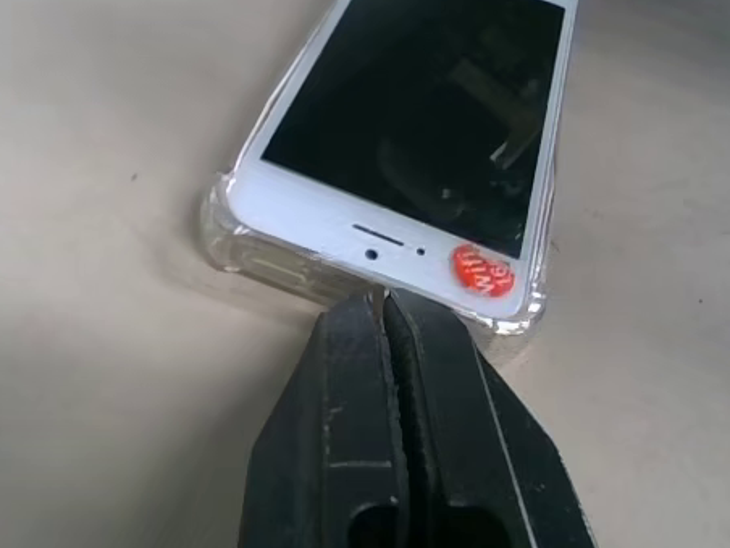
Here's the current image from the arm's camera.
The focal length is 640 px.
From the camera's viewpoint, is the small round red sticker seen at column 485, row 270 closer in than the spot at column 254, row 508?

no

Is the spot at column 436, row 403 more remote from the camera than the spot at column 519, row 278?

no

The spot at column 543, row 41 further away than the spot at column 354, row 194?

yes

